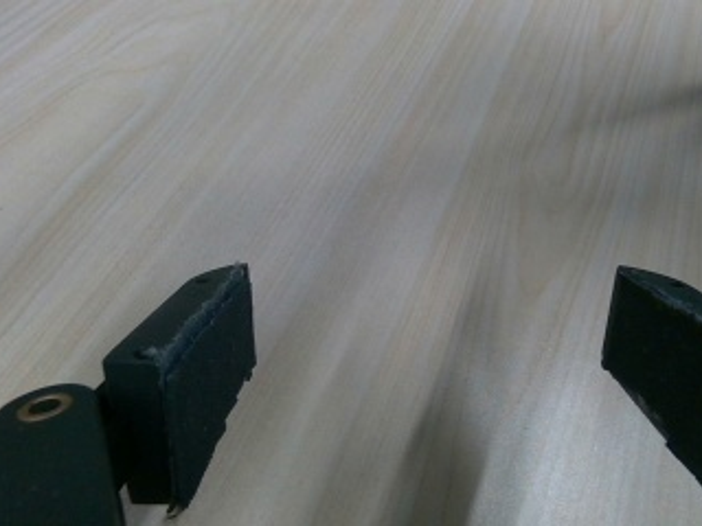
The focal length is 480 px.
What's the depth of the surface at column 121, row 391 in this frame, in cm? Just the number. 6.9
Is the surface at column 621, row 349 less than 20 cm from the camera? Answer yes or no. Yes
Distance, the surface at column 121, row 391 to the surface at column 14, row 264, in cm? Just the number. 11.3
